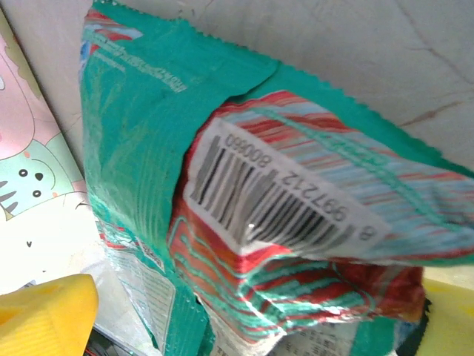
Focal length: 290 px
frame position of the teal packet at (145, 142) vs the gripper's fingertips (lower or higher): higher
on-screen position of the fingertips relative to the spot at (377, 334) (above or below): above
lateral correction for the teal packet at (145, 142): left
